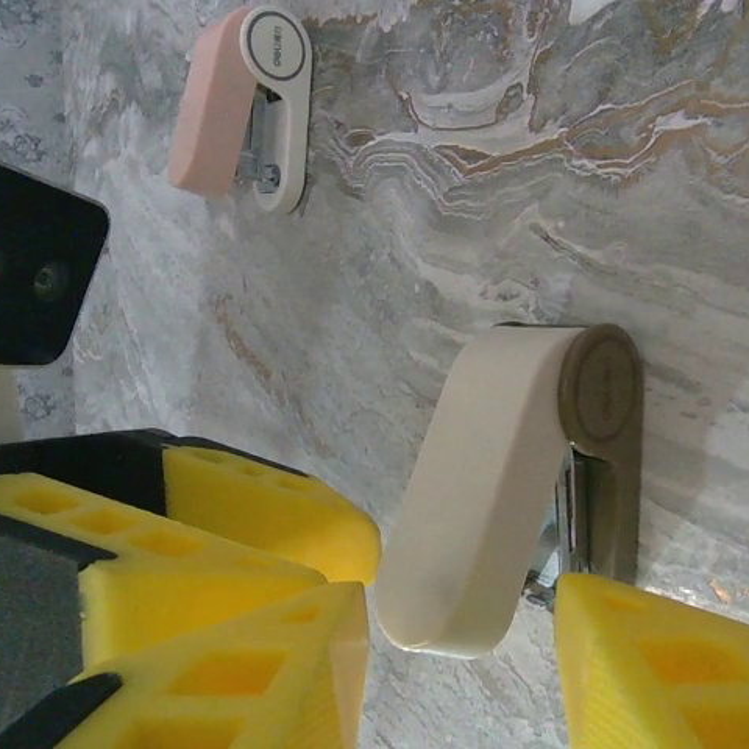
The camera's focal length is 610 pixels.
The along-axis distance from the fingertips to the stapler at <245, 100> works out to 6.0 inches.
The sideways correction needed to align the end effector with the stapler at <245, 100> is 2.8 inches left.
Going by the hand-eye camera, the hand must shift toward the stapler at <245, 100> up.
